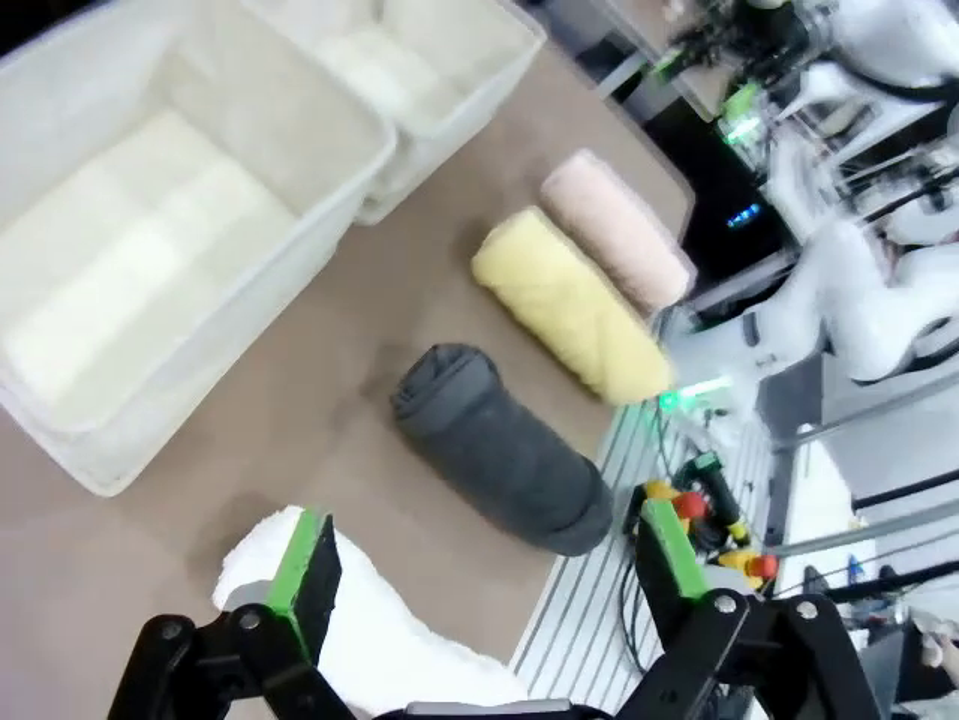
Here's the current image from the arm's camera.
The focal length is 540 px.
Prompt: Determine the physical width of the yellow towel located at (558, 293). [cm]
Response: 8.4

